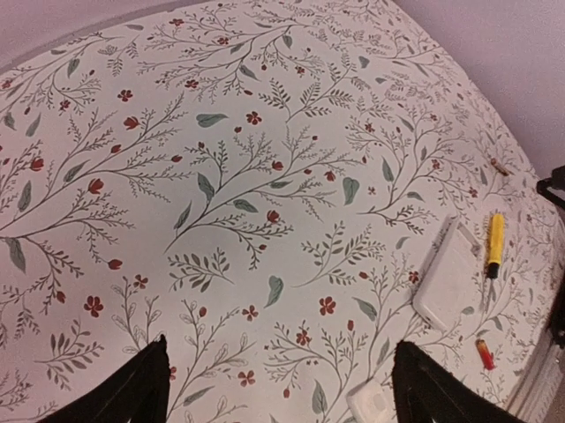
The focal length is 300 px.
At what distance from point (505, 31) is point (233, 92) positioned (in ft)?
1.868

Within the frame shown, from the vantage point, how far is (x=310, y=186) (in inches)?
11.57

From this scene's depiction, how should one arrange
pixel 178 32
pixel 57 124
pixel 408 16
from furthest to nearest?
1. pixel 408 16
2. pixel 178 32
3. pixel 57 124

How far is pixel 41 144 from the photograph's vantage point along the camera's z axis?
0.763 feet

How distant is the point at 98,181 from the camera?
23.8 centimetres

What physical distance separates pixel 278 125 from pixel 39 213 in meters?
0.254

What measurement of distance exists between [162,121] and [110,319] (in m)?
0.191

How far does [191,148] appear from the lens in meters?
0.275

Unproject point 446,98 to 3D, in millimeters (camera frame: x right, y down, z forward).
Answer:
(281, -186, 435)

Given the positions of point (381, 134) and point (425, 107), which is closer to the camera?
point (381, 134)

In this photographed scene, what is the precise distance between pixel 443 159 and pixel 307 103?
7.99 inches

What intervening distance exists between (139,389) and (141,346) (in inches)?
6.23

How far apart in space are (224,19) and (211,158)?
23.2 centimetres

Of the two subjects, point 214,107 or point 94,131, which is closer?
point 94,131

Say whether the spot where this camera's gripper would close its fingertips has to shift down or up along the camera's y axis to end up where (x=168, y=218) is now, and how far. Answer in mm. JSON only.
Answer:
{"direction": "up", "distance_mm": 43}

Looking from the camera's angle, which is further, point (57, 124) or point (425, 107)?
point (425, 107)

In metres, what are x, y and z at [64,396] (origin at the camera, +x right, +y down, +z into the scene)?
(-0.173, 0.151, 0.165)

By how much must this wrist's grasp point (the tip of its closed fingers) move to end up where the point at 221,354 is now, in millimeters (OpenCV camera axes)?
(-47, 64, 123)

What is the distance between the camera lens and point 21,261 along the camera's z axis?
0.631 feet

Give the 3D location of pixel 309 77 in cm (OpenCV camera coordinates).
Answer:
(3.6, -16.3, 35.4)

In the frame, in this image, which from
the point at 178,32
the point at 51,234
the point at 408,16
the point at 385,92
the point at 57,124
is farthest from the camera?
the point at 408,16

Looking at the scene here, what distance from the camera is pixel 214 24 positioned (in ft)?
1.154

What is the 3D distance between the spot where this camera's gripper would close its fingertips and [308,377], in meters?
0.163

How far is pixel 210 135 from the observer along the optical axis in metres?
0.285

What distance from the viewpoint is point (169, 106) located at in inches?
11.26

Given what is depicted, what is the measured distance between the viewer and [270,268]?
0.833 feet

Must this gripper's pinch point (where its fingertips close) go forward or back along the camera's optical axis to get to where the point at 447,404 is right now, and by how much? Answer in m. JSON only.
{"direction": "back", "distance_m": 0.038}
